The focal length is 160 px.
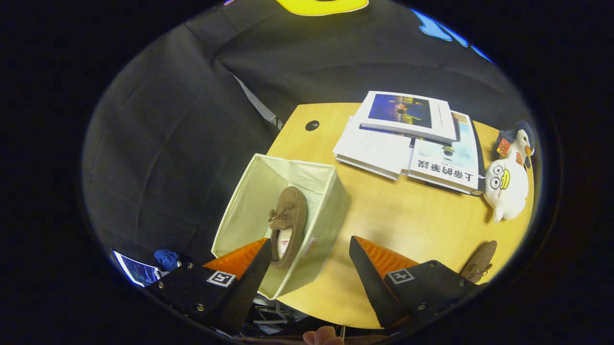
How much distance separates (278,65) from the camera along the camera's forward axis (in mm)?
507

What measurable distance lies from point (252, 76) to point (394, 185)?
2.855ft

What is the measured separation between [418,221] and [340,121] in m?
0.452

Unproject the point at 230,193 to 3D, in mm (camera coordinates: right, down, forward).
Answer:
(-496, 102, 869)

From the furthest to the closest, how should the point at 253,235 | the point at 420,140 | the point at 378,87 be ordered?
the point at 378,87, the point at 253,235, the point at 420,140

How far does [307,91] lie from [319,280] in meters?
0.806

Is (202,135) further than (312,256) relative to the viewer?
Yes

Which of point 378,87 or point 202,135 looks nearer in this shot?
point 378,87

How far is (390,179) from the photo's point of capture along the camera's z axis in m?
0.359

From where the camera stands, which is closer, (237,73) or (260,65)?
(260,65)

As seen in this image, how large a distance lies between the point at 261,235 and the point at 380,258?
1.176 feet

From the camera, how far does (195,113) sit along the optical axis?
57.4 cm

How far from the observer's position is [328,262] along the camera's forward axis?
1.051 ft

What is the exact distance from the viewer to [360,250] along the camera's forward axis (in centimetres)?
11.9

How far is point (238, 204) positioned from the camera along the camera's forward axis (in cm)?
31.2

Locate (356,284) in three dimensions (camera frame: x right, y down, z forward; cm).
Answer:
(10.1, 27.2, 26.6)

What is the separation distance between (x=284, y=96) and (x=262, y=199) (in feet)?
2.155

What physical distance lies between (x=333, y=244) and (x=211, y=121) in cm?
84.4

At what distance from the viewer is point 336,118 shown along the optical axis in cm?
55.5

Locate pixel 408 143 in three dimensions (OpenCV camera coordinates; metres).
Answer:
(0.219, -0.093, 0.299)

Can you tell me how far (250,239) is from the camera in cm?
35.0

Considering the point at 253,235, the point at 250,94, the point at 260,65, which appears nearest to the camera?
the point at 253,235

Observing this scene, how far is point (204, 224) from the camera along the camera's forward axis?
2.495 ft
